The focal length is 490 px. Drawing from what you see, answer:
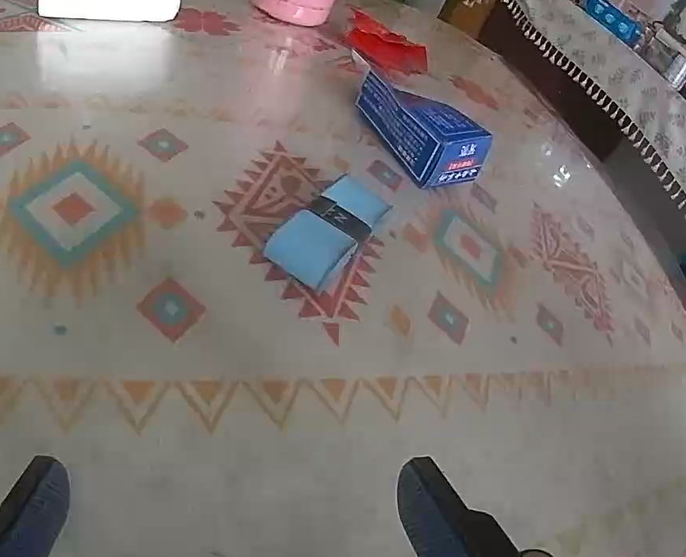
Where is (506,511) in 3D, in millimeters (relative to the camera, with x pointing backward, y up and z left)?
(-158, -82, -64)

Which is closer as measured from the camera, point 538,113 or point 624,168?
point 538,113

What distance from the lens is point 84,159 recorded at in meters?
0.18

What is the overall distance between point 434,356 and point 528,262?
0.11m

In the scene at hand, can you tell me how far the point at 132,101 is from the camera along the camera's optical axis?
0.22 metres

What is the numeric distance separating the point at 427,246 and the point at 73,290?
0.16m

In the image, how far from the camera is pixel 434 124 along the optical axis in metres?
0.24

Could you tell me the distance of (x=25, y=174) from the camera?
16.2 cm

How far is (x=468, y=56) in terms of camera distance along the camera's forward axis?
0.52 metres

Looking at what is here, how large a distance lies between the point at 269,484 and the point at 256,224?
10.4 centimetres

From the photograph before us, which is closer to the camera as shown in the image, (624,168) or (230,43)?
(230,43)

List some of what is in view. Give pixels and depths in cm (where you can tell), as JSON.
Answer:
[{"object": "black band", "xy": [346, 219]}, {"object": "dark blue carton", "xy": [422, 129], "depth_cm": 24.6}, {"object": "patterned table", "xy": [159, 423], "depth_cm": 12.7}, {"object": "cloth-covered sideboard", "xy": [659, 97]}]

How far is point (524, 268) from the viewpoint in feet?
0.86

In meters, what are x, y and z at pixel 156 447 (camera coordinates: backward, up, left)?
(-0.122, -0.047, 0.051)

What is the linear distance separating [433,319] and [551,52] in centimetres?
143.1

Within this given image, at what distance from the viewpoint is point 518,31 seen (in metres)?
1.39

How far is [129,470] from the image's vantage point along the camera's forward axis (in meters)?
0.11

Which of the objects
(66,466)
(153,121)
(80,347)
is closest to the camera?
(66,466)
